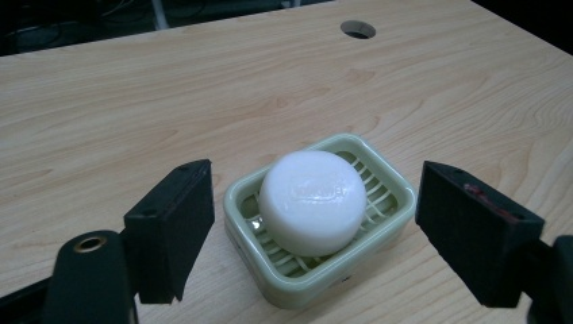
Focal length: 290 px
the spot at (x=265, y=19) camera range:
39.8 cm
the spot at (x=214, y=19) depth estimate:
165.4 cm
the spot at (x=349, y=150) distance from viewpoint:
23.4 cm
